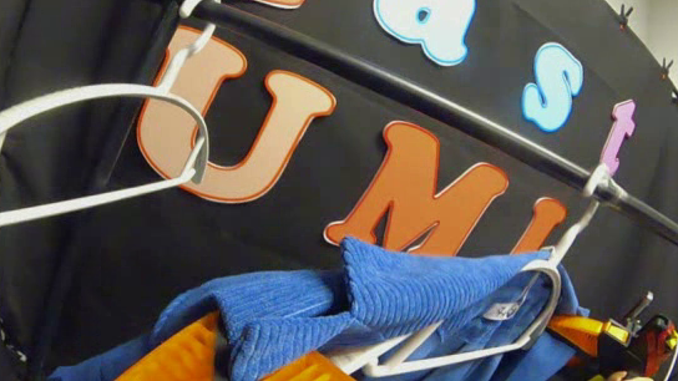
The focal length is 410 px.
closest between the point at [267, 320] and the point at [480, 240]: point at [267, 320]
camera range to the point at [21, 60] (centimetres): 50
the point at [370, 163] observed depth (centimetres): 74
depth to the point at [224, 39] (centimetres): 58
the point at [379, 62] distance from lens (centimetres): 69
